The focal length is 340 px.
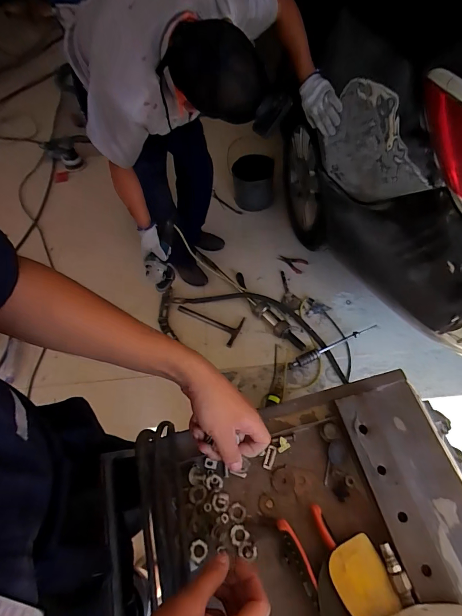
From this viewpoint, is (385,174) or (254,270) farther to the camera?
(254,270)

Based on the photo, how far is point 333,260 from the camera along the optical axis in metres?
1.650

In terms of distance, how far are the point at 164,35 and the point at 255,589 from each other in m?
1.129

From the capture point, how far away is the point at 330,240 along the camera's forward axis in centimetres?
137.8

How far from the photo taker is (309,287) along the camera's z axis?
5.430 ft

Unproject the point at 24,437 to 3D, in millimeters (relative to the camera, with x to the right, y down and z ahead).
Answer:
(-162, 101, 265)

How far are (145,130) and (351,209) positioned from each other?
66.2 cm

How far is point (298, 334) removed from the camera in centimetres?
150.2

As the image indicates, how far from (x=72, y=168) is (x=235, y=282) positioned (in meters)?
1.522

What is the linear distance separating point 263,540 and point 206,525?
0.070 meters

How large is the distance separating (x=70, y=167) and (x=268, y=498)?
2482 mm

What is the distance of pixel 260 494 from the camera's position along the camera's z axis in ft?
1.424

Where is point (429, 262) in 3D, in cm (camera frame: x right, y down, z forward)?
(53.3, -12.3, 91.0)

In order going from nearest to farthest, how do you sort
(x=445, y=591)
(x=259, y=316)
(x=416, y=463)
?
(x=445, y=591)
(x=416, y=463)
(x=259, y=316)

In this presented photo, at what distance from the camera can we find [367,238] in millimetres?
1080

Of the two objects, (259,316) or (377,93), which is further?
(259,316)

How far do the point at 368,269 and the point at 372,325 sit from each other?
1.250 feet

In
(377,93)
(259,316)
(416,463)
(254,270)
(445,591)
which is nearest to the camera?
(445,591)

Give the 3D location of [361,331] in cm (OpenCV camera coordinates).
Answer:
(57.4, 10.2, 149.3)

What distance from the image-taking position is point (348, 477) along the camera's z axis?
1.418 ft

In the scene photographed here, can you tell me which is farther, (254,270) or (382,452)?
(254,270)

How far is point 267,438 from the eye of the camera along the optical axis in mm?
401

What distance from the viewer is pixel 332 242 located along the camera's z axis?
1.355 m
